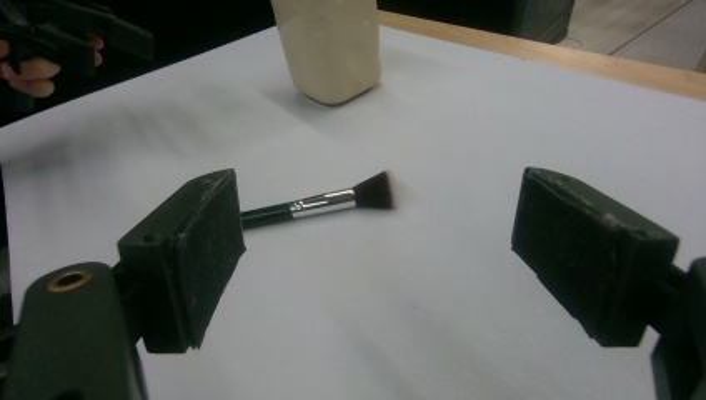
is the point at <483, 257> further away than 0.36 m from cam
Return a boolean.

False

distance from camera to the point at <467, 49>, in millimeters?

445 mm

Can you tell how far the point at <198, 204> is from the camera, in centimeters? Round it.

8 cm

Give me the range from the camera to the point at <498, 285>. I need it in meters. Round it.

0.20 m

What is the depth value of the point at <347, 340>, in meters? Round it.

0.19 m

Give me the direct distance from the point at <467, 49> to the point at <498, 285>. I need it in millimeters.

345 mm

